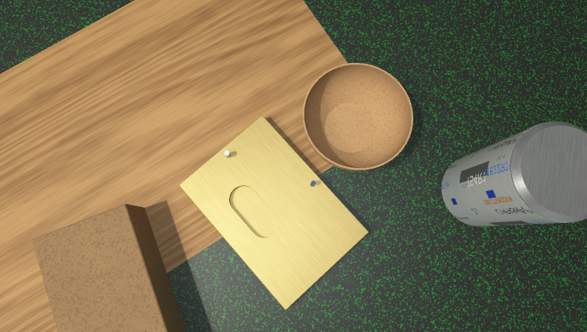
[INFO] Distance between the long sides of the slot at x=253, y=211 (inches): 1
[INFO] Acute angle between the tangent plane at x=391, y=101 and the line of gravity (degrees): 29
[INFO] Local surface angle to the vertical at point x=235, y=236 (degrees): 90
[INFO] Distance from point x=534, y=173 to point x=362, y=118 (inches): 6
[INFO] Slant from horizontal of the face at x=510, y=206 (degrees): 90
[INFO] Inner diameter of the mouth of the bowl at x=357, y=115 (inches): 4
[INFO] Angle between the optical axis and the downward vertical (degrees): 10
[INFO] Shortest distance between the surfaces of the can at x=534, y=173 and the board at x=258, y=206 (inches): 3
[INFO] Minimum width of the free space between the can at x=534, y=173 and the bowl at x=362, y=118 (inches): 2
